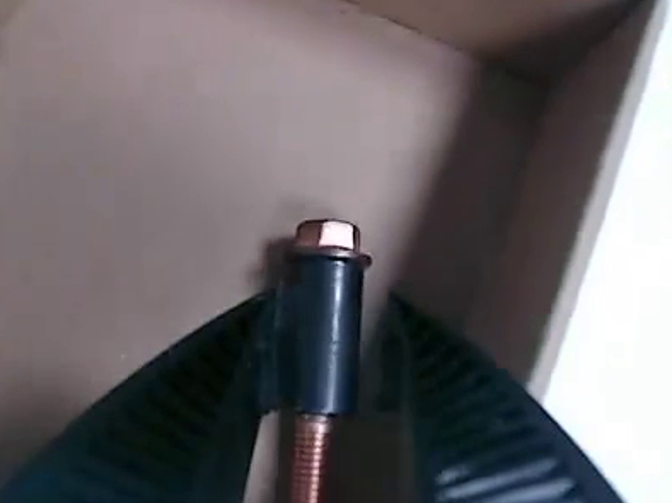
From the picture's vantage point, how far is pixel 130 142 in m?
0.198

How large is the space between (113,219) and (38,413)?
0.158ft

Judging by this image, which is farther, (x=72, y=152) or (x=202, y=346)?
(x=72, y=152)

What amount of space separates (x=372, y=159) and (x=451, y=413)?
10.9 cm

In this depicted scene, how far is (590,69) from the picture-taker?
0.184 m

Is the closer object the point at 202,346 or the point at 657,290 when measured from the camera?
the point at 202,346

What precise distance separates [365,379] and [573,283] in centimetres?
6.2

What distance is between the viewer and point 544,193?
176 millimetres

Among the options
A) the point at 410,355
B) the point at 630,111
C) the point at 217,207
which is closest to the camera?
the point at 410,355

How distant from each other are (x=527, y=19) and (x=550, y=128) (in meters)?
0.028

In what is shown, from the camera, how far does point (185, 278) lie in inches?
7.47

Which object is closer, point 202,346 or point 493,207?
point 202,346

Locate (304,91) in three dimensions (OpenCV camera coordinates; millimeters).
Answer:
(-9, -43, 206)

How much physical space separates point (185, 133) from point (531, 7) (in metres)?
0.094

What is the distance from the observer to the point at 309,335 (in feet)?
0.562

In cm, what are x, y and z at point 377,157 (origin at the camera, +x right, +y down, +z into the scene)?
(1.1, -2.5, 20.3)

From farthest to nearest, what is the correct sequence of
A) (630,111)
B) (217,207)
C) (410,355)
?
(217,207) → (630,111) → (410,355)

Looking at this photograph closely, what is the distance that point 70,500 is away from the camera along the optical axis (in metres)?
0.088

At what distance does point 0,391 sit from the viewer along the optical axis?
17.8cm

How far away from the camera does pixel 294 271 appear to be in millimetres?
177

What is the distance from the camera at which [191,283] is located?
7.46 inches

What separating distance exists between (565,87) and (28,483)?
0.159 meters

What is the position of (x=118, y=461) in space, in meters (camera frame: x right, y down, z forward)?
(-0.026, 0.025, 0.095)
